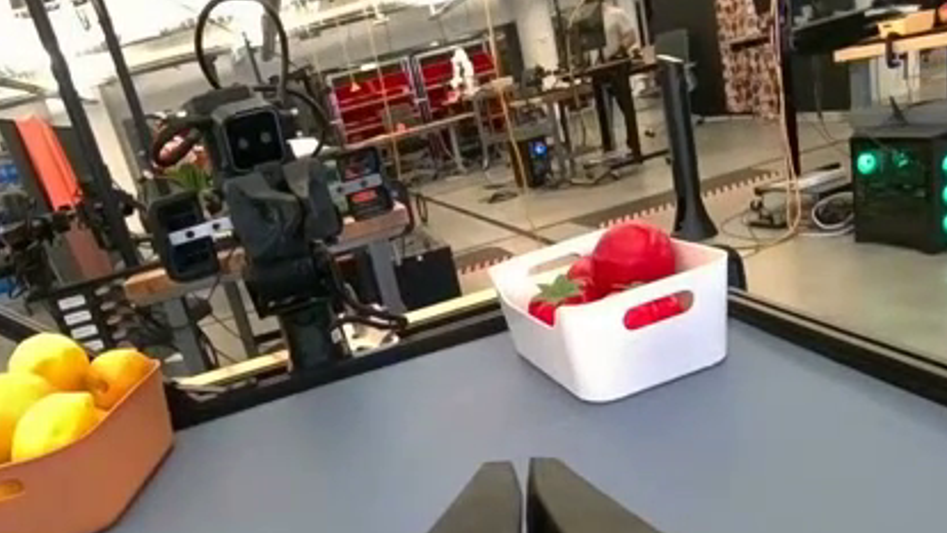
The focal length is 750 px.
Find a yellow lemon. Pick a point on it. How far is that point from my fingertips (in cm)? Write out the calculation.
Where the fingertips would meet: at (507, 500), depth ≈ 10.9 cm
Yellow lemon: at (49, 355), depth ≈ 66.0 cm
Ahead = object depth - fingertip depth = 66.0 - 10.9 = 55.1 cm
Right of the fingertips ≈ -35.4 cm
Down from the fingertips ≈ -3.4 cm
Straight-line distance = √(ahead² + right² + down²) = √(55.1² + (-35.4)² + (-3.4)²) = 65.6 cm
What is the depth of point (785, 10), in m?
3.388
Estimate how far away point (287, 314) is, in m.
0.734
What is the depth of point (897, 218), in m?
3.153
